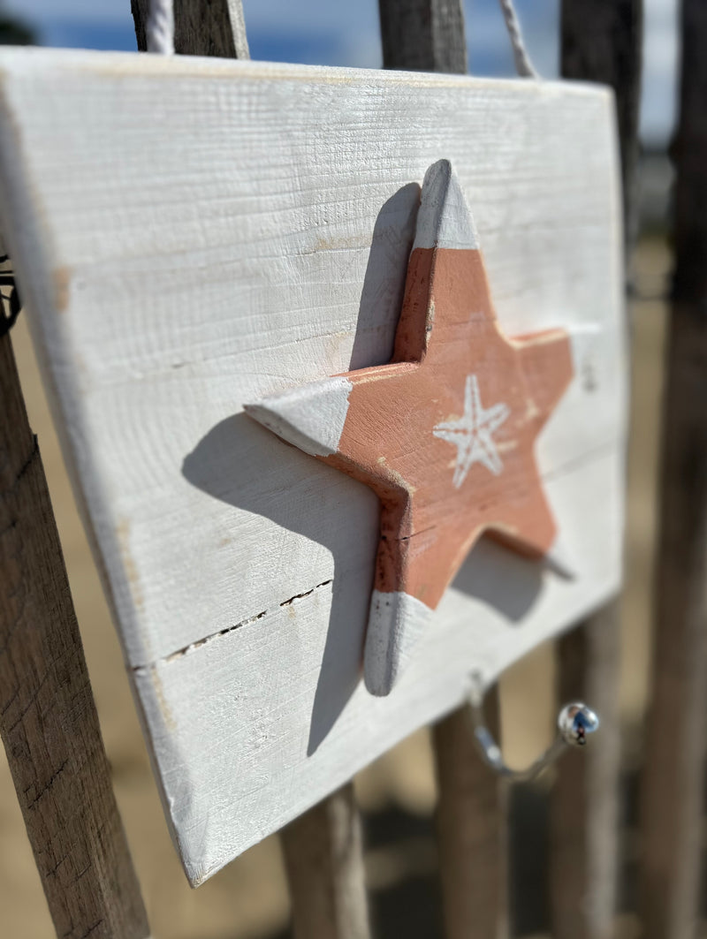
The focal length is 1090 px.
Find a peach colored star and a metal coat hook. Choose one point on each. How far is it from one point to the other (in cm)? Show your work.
Peach colored star: pixel (437, 427), depth ~ 26.8 cm
Metal coat hook: pixel (565, 738), depth ~ 29.3 cm
Difference across the image ~ 9.0 cm
Depth difference = 29.3 - 26.8 = 2.5 cm
Straight-line distance = sqrt(difference across the image**2 + depth difference**2) = sqrt(9.0**2 + 2.5**2) = 9.3 cm
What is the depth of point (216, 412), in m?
0.236
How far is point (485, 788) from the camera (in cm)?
38.3
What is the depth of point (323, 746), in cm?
27.5
